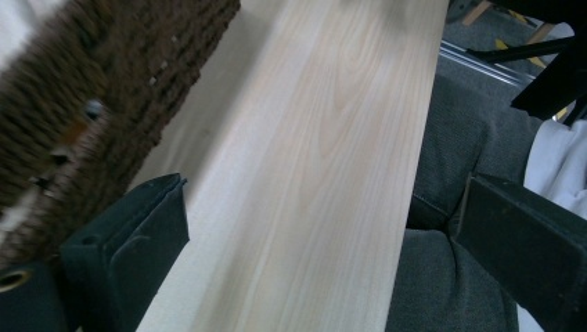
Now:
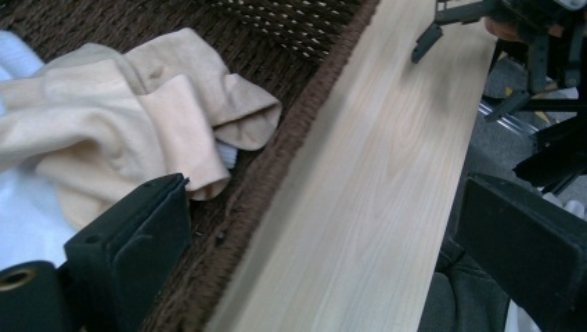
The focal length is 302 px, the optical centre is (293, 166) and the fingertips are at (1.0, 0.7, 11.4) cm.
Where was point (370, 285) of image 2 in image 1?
[322, 243]
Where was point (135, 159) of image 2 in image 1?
out of view
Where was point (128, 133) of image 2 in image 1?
out of view
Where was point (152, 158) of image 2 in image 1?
out of view
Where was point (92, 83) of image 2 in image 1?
out of view
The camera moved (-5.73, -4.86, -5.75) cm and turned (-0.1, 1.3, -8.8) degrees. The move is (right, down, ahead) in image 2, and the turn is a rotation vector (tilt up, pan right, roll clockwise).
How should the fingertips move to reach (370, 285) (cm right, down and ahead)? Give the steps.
In image 1: (322, 243)
Lens distortion: small
Corrected for the turn = (322, 243) rotated by (0.1, -1.3, 8.8) degrees = (303, 245)
Shift in x = 303 − 370 = -67 px
Pixels from centre = 303 − 293 = 10 px
Depth = (focal length × move right − pixels from centre × move ahead) / shift = (302 × (-5.73) − 10 × (-5.75)) / (-67) = (-1730.46 − (-57.5)) / (-67) = -1672.96 / (-67) = 25.0 cm
Right of the camera = (x − centre x) × depth / focal length = (370 − 293) × 25.0 / 302 = 6.4 cm
Down from the camera = (y − centre y) × depth / focal length = (285 − 166) × 25.0 / 302 = 9.9 cm
Offset = (right, down, depth) − fingertips = (6.4, 9.9, 25.0) − (1.0, 0.7, 11.4) = (5.4, 9.2, 13.6) cm
Between the fingers? no
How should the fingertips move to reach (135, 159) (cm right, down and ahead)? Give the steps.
In image 1: out of view, so can't triangulate
Estimated depth ≈ 19.1 cm
Right of the camera = (x − centre x) × depth / focal length = (135 − 293) × 19.1 / 302 = -10.0 cm
Down from the camera = (y − centre y) × depth / focal length = (159 − 166) × 19.1 / 302 = -0.4 cm
Offset = (right, down, depth) − fingertips = (-10.0, -0.4, 19.1) − (1.0, 0.7, 11.4) = (-11.0, -1.1, 7.7) cm
Between the fingers? no
